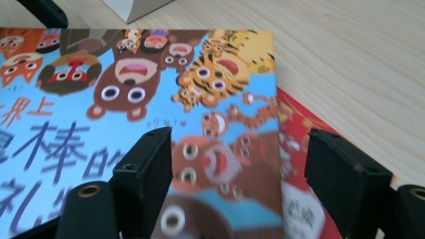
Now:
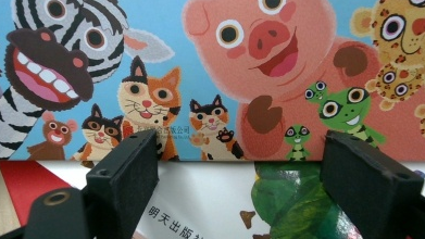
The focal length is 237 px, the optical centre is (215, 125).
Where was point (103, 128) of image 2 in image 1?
out of view
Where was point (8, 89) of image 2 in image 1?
out of view
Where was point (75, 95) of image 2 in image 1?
out of view
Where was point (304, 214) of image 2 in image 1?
out of view
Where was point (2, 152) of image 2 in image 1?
out of view
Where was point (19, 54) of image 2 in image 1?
out of view
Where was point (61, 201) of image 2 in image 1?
on the gripper
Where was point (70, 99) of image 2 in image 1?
out of view
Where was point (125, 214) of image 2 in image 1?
on the gripper
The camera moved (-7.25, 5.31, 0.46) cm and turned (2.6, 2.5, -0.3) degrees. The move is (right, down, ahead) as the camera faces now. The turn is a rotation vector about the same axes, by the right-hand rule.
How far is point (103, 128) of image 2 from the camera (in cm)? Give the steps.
Match in image 1: out of view, so can't triangulate
Depth by eye ≈ 8.7 cm
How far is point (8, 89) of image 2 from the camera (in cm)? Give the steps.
Match in image 1: out of view, so can't triangulate
Depth by eye ≈ 8.4 cm
